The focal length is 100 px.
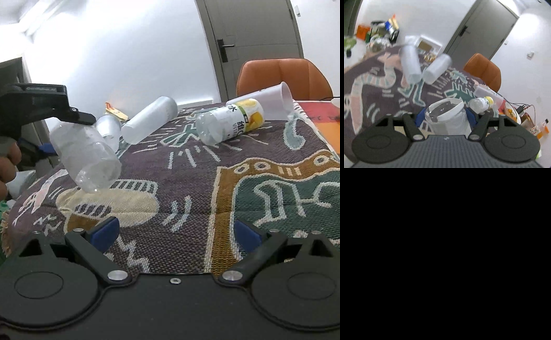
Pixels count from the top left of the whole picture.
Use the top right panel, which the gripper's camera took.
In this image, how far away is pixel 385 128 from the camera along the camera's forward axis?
60 mm

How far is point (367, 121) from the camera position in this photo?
0.484 ft

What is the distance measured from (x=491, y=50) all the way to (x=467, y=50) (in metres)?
0.51

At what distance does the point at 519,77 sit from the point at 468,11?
4.535ft

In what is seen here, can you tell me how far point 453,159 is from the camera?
4.0 cm

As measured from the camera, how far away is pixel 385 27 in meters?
1.30

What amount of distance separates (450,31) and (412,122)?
1.81 m

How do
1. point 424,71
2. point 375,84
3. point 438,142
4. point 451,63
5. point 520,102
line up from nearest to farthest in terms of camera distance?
point 438,142
point 375,84
point 424,71
point 451,63
point 520,102

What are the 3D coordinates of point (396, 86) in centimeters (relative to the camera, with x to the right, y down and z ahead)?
(-15.5, 0.0, 27.3)

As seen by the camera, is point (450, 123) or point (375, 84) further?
point (375, 84)

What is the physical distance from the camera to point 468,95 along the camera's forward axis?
0.45 meters

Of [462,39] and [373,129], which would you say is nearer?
[373,129]

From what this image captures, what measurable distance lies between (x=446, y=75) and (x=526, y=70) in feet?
3.54

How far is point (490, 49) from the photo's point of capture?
1702 mm

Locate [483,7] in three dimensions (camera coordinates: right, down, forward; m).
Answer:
(0.673, -1.455, 1.223)

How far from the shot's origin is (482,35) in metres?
1.56

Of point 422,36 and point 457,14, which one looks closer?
point 457,14

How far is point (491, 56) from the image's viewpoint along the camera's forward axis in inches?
70.01

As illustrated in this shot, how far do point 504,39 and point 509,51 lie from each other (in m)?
0.41

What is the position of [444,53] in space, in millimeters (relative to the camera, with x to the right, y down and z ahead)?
(-38, -643, 1812)

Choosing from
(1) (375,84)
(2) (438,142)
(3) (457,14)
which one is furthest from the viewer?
(3) (457,14)

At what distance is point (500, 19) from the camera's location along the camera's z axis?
131.5 cm

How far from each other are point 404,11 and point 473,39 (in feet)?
4.87
